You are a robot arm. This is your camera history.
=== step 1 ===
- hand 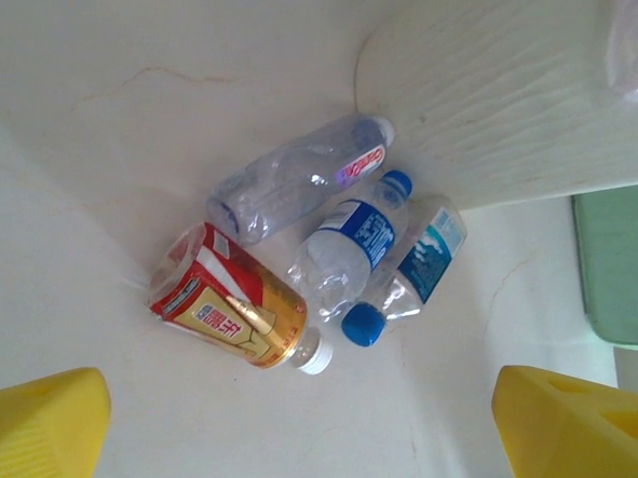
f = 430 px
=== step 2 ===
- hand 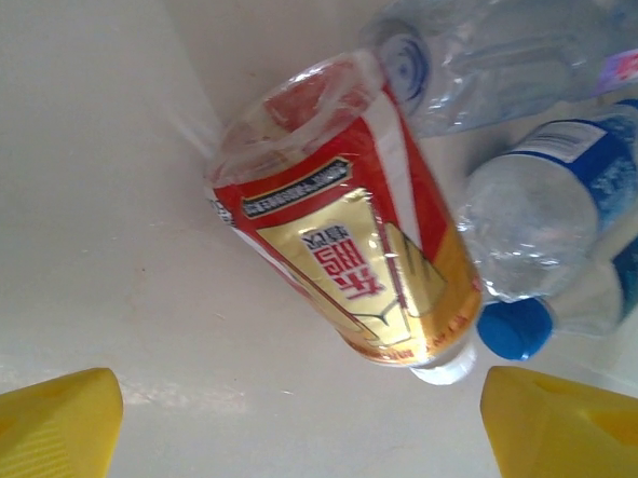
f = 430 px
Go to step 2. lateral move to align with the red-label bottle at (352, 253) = 1.4 cm right
